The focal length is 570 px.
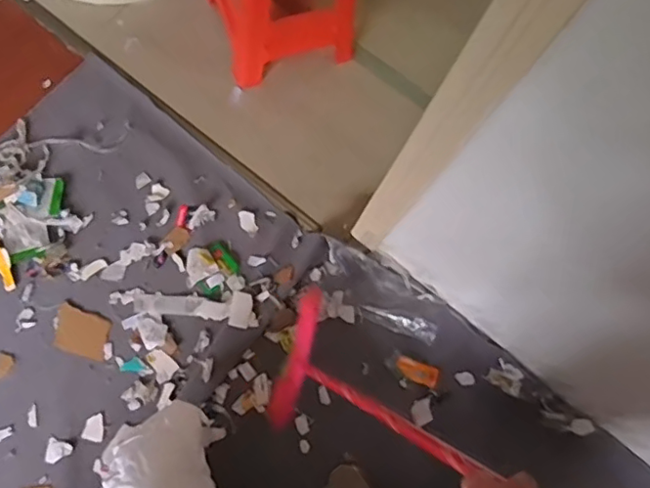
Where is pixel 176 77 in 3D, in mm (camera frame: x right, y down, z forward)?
(-437, -488, 1635)

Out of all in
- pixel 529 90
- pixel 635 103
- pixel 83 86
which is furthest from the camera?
pixel 83 86

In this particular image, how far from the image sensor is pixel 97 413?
138.6 cm

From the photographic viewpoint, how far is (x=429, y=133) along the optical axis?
90.8 cm

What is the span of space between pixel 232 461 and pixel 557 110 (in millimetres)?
1085

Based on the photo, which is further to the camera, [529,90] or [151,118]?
[151,118]

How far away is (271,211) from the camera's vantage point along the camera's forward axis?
5.085 feet

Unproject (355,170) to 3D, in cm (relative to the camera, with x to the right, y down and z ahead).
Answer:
(8.7, -21.7, 169.4)

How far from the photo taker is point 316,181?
5.536ft

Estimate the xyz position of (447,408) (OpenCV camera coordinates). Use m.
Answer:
(0.308, 0.419, 1.491)

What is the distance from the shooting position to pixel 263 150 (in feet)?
5.43

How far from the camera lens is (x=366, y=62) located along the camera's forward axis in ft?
5.46

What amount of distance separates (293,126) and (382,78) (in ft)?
0.95

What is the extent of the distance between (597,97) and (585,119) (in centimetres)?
4.1

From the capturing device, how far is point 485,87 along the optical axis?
2.489 ft

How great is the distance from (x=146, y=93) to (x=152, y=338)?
2.308ft

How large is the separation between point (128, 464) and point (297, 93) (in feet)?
3.54

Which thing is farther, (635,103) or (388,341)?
(388,341)

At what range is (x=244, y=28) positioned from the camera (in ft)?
4.96

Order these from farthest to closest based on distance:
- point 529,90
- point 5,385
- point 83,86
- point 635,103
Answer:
point 83,86 → point 5,385 → point 529,90 → point 635,103

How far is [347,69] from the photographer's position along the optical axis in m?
1.67

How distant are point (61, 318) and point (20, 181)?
1.289 feet

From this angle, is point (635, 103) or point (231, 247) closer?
point (635, 103)
